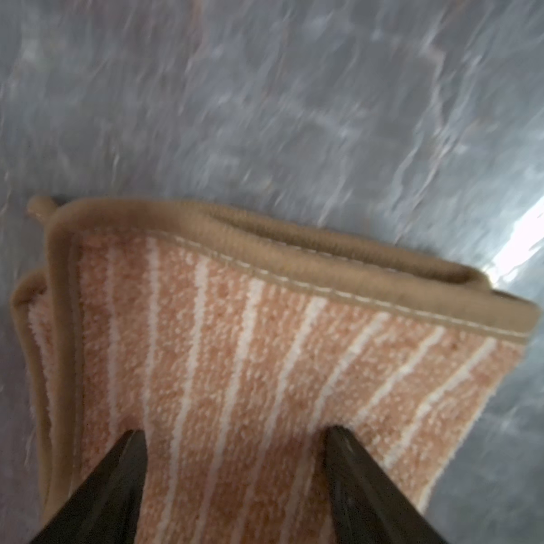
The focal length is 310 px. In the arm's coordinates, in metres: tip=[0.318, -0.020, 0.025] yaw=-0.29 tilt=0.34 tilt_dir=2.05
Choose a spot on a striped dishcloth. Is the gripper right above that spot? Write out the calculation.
Striped dishcloth: pixel (274, 376)
Going straight down, the gripper lands at: (238, 435)
Error right in the picture ≈ 0.011 m
Error up in the picture ≈ 0.020 m
Picture right, in the arm's axes = (cos(yaw), sin(yaw)) = (cos(-0.29), sin(-0.29)) = (0.958, -0.286)
Picture up, in the arm's axes = (-sin(yaw), cos(yaw)) = (0.286, 0.958)
Move = error right × picture right + error up × picture up = 0.011 × (0.958, -0.286) + 0.020 × (0.286, 0.958) = (0.016, 0.016) m
Goal = tip + move = (0.318, -0.020) + (0.016, 0.016) = (0.334, -0.004) m
Length of the move = √(0.016² + 0.016²) = 0.023 m
Lined up (within 0.02 m)? 0.023 ≥ 0.02, so no
